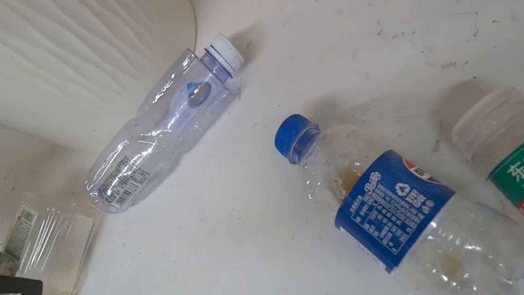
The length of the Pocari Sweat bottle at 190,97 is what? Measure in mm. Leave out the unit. 181
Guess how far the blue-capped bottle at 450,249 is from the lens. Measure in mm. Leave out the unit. 153
